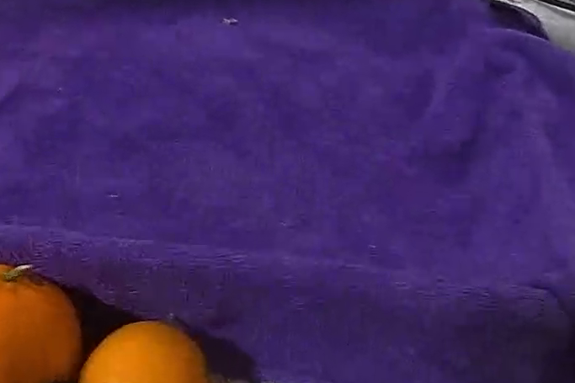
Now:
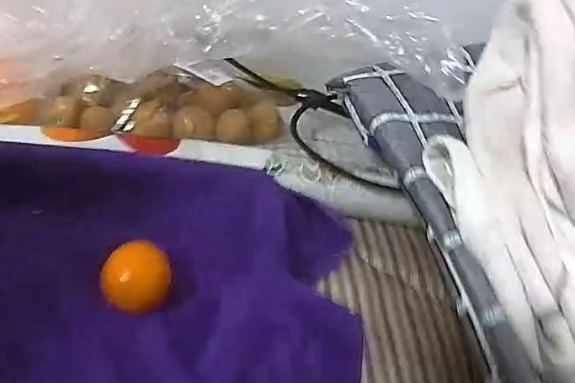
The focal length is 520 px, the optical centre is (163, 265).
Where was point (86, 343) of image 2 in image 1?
[299, 106]
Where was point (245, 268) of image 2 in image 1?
[456, 39]
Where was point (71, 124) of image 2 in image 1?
out of view
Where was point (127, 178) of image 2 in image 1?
out of view
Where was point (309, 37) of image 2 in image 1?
out of view
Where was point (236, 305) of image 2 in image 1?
[456, 63]
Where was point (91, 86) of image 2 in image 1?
out of view
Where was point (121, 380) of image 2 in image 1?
[343, 134]
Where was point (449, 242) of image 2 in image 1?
out of view
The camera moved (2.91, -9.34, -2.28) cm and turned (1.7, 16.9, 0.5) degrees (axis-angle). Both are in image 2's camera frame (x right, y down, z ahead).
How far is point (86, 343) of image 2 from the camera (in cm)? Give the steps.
Same point in image 1: (299, 106)
Lens distortion: too large to triangulate
Depth by eye ≈ 22.9 cm
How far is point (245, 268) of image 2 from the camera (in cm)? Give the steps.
Same point in image 1: (456, 39)
Lens distortion: too large to triangulate
Depth by eye ≈ 23.6 cm
